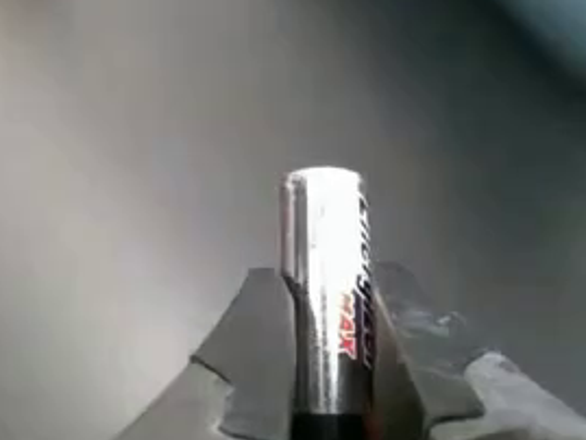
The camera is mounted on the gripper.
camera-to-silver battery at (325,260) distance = 10.0 centimetres.
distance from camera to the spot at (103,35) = 23.1 centimetres.
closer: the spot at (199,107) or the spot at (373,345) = The spot at (373,345).
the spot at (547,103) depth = 26.4 centimetres.
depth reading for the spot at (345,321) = 9.3 centimetres.
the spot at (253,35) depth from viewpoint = 24.8 centimetres.
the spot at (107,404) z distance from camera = 17.0 centimetres.
